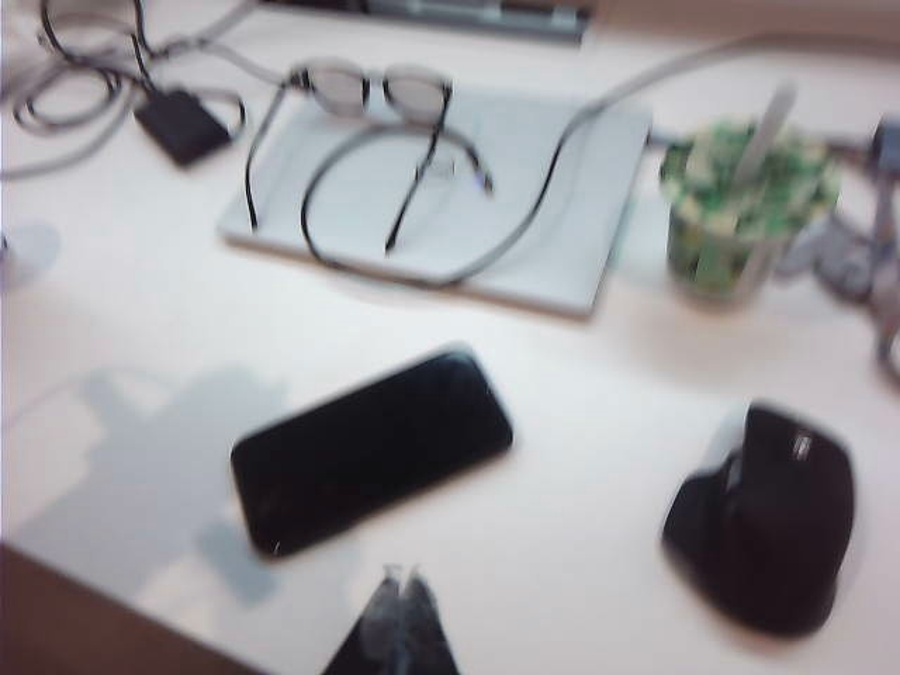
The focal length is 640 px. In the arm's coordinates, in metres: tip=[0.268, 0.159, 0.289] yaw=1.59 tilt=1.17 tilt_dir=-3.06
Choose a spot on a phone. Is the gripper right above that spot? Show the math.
Phone: pixel (369, 449)
Spot straight below the gripper: below the picture
Error right in the picture ~ -0.089 m
Error up in the picture ~ 0.140 m
Picture right, in the arm's axes = (cos(yaw), sin(yaw)) = (cos(1.59), sin(1.59)) = (-0.019, 1.000)
Picture up, in the arm's axes = (-sin(yaw), cos(yaw)) = (-1.000, -0.019)
Move = error right * picture right + error up * picture up = -0.089 * (-0.019, 1.000) + 0.140 * (-1.000, -0.019) = (-0.138, -0.092) m
Target = tip + move = (0.268, 0.159) + (-0.138, -0.092) = (0.130, 0.067) m
Length of the move = sqrt((-0.138)**2 + (-0.092)**2) = 0.166 m
Lined up (within 0.02 m)? 0.166 >= 0.02, so no
